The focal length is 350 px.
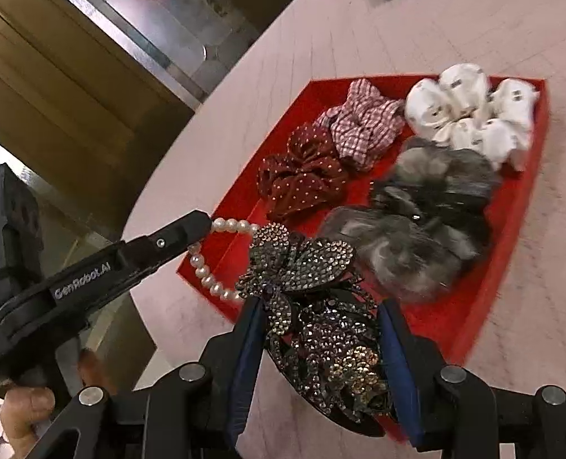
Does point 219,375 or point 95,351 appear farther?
point 95,351

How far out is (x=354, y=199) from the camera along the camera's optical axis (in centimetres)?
26.0

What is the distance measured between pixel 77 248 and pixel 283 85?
0.80 m

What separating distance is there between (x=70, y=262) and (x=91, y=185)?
0.25m

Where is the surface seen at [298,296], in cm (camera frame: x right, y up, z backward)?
(0.5, -2.4, -12.1)

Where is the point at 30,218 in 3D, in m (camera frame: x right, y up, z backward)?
(-0.181, 0.005, -0.198)

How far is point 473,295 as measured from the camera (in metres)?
0.17

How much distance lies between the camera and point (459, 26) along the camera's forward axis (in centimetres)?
29.4

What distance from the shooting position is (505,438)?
0.188ft

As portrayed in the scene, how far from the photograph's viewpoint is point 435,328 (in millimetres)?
174

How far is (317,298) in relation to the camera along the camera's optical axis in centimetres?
12.0

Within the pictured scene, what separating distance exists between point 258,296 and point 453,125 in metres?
0.17

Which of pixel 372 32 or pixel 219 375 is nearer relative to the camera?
pixel 219 375

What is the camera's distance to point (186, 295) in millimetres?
349

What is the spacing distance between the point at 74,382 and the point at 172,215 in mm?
328

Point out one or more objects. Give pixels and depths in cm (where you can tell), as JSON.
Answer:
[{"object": "white pearl bracelet", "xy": [218, 262]}, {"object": "sparkly butterfly hair clip", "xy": [319, 312], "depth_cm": 11.6}]

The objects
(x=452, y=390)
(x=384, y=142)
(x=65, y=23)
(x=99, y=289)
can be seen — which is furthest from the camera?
(x=65, y=23)

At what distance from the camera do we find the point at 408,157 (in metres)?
0.20
